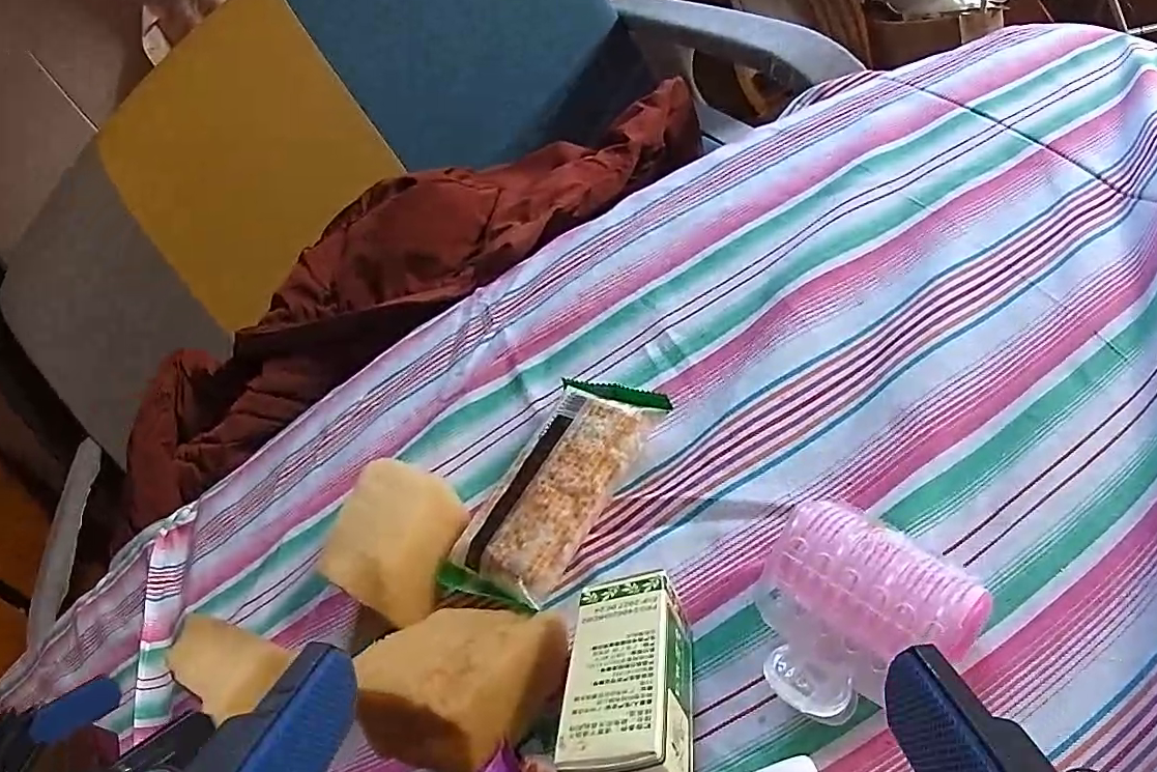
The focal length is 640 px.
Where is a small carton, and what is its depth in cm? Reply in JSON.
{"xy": [625, 715], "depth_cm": 16.6}
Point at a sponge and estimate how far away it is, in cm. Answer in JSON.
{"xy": [401, 519], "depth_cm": 27.1}
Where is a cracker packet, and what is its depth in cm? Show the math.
Pixel: (521, 538)
Edges: (490, 590), (619, 385)
Span in pixels = sqrt((619 - 490)^2 + (590 - 385)^2) = 242 px
Actual span: about 10.4 cm
Depth = focal length * actual span / span in pixels = 640 * 10.4 / 242 = 27.5 cm
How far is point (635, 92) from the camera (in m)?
0.82
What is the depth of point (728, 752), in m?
0.19
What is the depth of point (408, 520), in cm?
27.1
